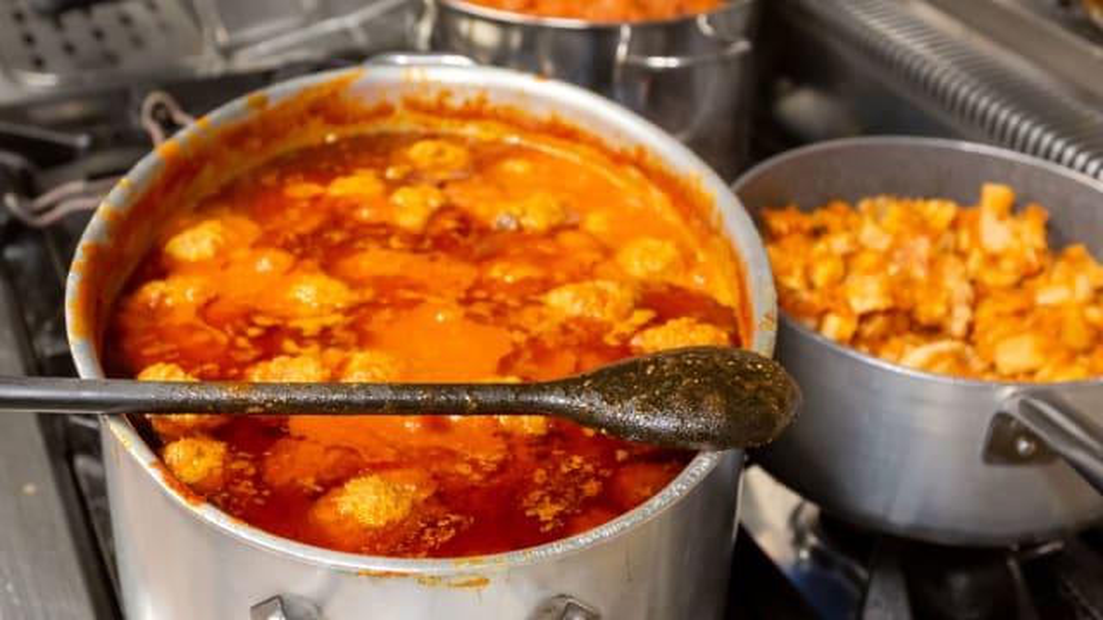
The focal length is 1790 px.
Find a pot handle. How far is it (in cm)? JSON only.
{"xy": [421, 59], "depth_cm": 98.3}
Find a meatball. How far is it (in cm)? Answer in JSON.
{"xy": [369, 507], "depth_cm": 74.8}
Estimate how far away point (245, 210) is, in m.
0.935
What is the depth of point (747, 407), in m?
0.729
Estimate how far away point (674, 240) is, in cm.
93.3
